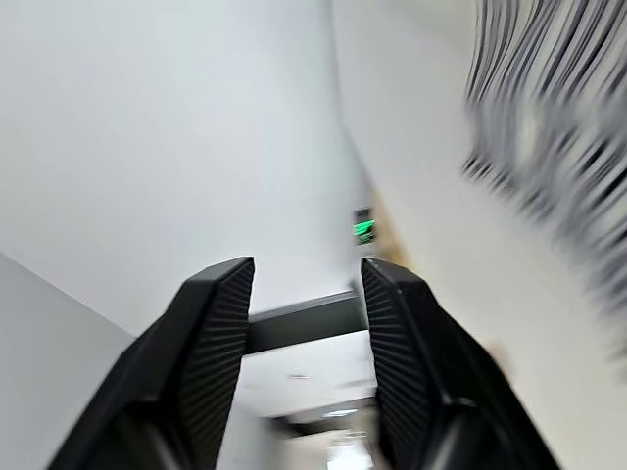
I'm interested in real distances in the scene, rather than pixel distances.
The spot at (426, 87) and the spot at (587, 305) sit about 0.289 m from each other.
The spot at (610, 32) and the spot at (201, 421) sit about 0.233 m from each other.
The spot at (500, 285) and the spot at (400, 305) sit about 0.298 m from each other.
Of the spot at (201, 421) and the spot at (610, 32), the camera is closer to the spot at (201, 421).
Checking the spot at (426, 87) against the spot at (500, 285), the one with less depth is the spot at (500, 285).
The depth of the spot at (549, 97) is 0.191 m.
